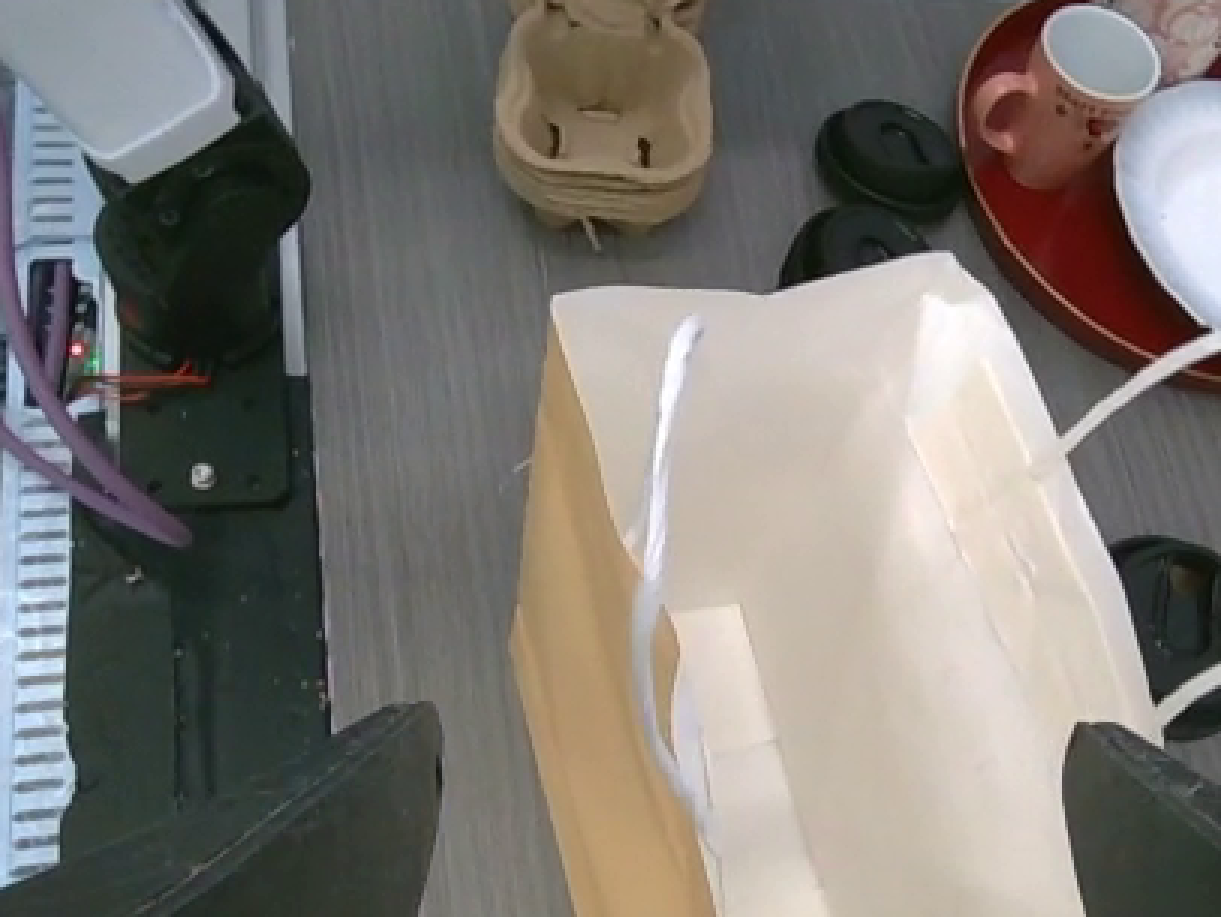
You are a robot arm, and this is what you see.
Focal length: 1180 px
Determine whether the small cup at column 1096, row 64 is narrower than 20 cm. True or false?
True.
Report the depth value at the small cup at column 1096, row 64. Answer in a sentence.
Measured from the camera, the small cup at column 1096, row 64 is 66.0 cm away.
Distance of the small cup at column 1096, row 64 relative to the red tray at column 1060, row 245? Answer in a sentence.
The direct distance between the red tray at column 1060, row 245 and the small cup at column 1096, row 64 works out to 9.9 cm.
